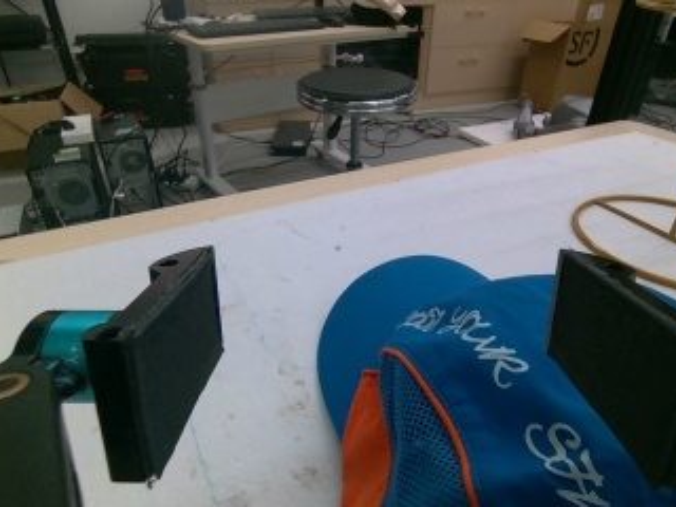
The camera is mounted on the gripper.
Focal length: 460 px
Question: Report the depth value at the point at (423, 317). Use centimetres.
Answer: approx. 20.4 cm

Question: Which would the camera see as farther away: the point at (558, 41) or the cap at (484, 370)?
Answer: the point at (558, 41)

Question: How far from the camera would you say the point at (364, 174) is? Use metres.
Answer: approx. 0.545 m

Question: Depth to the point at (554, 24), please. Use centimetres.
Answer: approx. 269.3 cm

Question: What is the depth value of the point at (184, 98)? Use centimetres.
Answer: approx. 252.2 cm

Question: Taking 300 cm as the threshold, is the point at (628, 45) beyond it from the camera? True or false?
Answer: false

